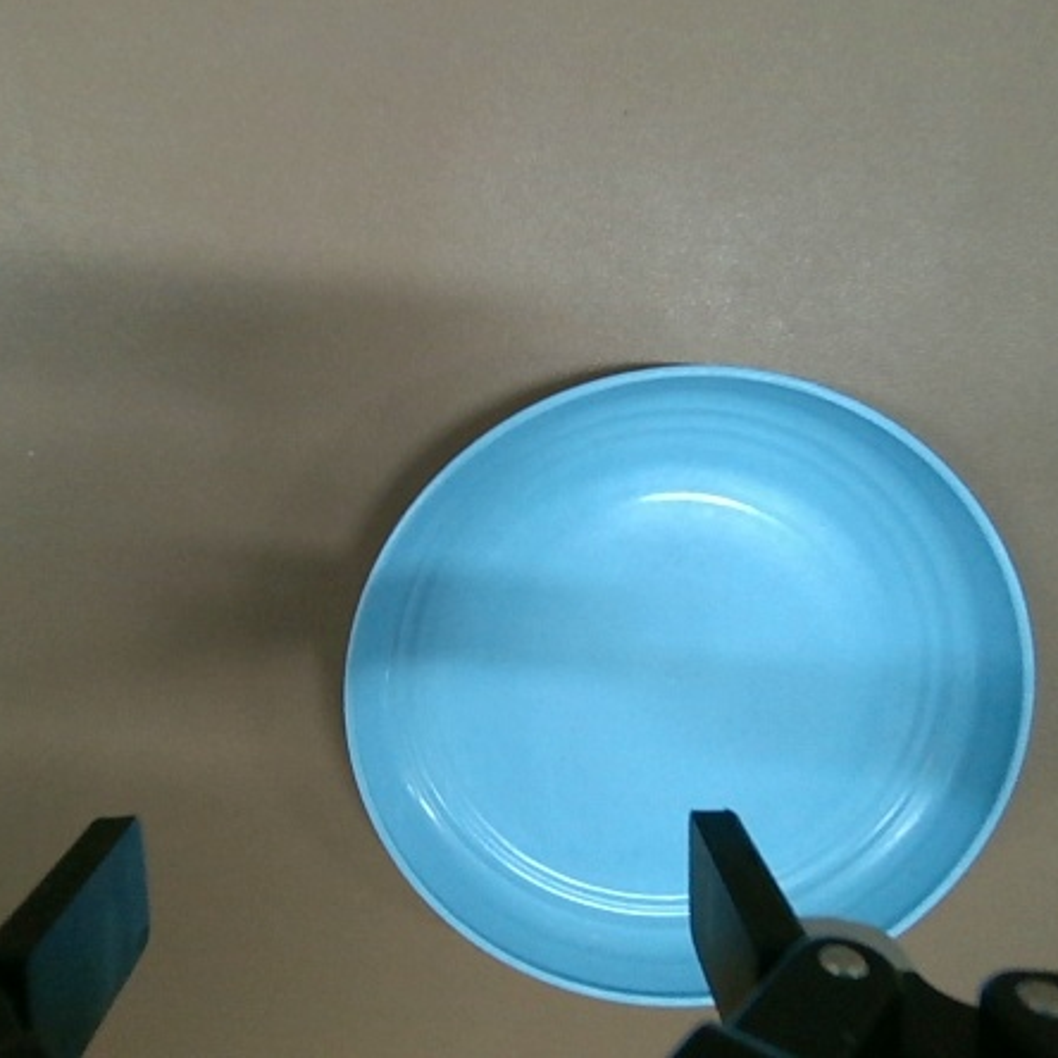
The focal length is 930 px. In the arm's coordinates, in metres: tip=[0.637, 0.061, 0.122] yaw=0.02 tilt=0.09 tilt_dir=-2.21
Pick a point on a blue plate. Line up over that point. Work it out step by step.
Blue plate: pixel (689, 677)
Where the gripper would land: (460, 615)
Error right in the picture ≈ 0.070 m
Error up in the picture ≈ -0.021 m
Picture right, in the arm's axes = (cos(yaw), sin(yaw)) = (cos(0.02), sin(0.02)) = (1.000, 0.020)
Picture up, in the arm's axes = (-sin(yaw), cos(yaw)) = (-0.020, 1.000)
Move = error right × picture right + error up × picture up = 0.070 × (1.000, 0.020) + (-0.021) × (-0.020, 1.000) = (0.070, -0.020) m
Goal = tip + move = (0.637, 0.061) + (0.070, -0.020) = (0.707, 0.041) m
Length of the move = √(0.070² + (-0.020)²) = 0.073 m
Lined up before the move (within 0.02 m)? 0.073 ≥ 0.02, so no
